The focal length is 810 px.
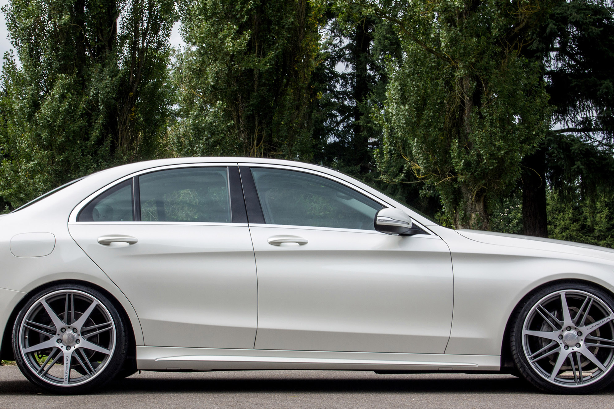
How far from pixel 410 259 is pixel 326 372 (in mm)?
1899

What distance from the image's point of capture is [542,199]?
22068 millimetres

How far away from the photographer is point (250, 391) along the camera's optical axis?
18.7 feet

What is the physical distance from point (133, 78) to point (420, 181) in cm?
721

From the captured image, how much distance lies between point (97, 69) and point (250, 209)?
12.2 meters

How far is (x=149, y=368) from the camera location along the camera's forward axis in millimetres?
5455

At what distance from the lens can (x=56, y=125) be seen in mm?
16280

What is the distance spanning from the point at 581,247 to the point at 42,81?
523 inches

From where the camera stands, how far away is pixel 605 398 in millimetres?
5372

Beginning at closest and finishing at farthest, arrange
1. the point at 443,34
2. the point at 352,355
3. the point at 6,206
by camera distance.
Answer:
the point at 352,355, the point at 443,34, the point at 6,206

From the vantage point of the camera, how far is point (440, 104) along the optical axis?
1590 cm

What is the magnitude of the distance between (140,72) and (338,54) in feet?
43.6

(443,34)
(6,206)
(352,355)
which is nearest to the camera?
(352,355)

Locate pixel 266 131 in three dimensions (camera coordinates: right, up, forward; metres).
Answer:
(-0.85, 1.52, 16.92)

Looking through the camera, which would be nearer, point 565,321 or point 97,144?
point 565,321

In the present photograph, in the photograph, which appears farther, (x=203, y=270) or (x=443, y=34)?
(x=443, y=34)

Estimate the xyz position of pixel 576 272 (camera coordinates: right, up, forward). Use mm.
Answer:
(1832, -464, 5518)

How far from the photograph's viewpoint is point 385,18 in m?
16.3

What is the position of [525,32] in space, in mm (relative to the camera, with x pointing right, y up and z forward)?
(4341, 3420, 16328)

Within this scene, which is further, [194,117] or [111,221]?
[194,117]

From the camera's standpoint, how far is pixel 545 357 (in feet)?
18.3

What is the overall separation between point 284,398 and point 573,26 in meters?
18.8

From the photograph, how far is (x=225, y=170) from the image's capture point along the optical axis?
581 centimetres
